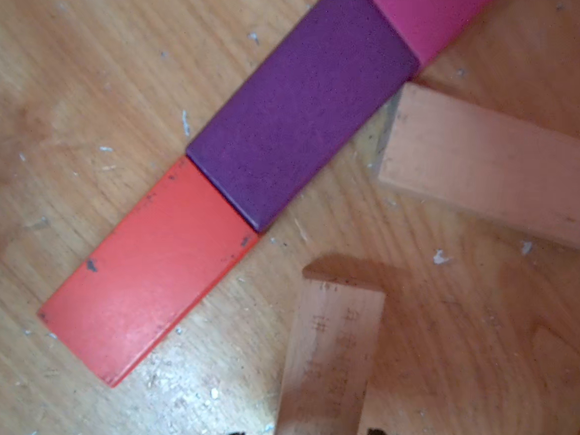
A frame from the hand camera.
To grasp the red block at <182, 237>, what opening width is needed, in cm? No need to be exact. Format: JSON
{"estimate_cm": 3}
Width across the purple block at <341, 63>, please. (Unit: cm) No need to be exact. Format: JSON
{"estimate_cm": 3}
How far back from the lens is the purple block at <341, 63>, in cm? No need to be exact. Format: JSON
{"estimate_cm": 9}
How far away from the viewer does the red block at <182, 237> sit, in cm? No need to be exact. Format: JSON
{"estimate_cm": 9}
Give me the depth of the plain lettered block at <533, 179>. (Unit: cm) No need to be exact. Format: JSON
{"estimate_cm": 9}
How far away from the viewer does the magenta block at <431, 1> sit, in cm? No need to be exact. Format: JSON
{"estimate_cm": 8}
